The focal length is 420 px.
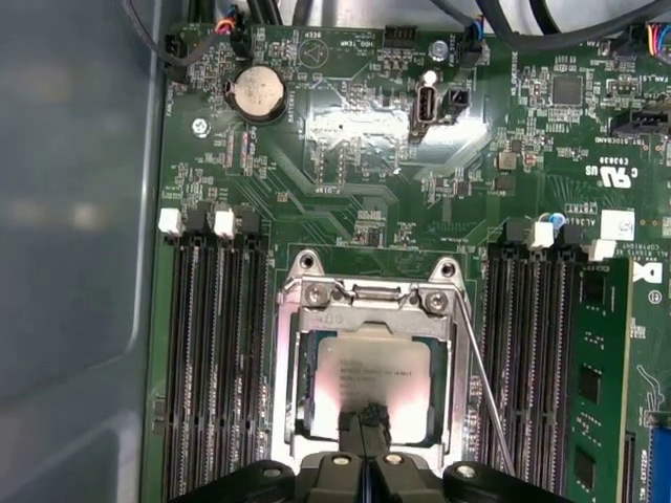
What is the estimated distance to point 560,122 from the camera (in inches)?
6.56

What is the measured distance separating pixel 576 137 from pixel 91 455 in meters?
0.217

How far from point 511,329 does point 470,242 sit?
0.038 metres

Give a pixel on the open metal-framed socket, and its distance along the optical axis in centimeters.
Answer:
(289, 356), 16.5 centimeters

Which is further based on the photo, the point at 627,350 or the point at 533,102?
the point at 533,102

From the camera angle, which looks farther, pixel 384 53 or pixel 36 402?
pixel 384 53

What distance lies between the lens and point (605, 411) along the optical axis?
13.9 centimetres

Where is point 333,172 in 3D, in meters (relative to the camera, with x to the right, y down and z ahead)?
(0.000, -0.035, 0.169)

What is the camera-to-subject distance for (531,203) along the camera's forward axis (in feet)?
0.546

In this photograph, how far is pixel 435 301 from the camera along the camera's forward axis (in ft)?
0.530

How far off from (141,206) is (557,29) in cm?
18.4

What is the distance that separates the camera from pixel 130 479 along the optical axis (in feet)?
0.548

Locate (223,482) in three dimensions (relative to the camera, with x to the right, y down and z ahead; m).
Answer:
(-0.026, 0.053, 0.097)

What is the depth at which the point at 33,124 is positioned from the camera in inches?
4.18

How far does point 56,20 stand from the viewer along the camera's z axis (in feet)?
0.368

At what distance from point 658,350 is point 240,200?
17.9 cm

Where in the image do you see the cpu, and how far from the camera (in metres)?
(371, 368), 0.160 metres

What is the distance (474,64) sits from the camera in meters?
0.166

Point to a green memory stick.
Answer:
(603, 389)
